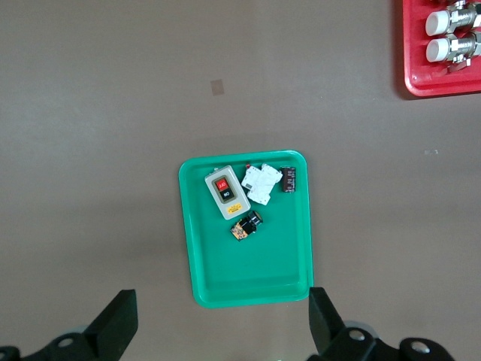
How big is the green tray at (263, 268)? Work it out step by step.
True size: about 32.9 cm
Edge pixels: (241, 154), (254, 304)
Apparent size = sqrt((254 - 241)^2 + (304 - 154)^2) = 151 px
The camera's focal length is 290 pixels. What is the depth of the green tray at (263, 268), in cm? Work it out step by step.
Distance from the camera = focal length * true size / apparent size = 290 * 32.9 / 151 = 63.2 cm
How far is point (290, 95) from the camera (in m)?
0.601
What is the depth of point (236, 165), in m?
0.609
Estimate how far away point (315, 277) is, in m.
0.662
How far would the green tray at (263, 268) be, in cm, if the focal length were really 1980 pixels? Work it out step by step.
Distance from the camera = focal length * true size / apparent size = 1980 * 32.9 / 151 = 431.4 cm
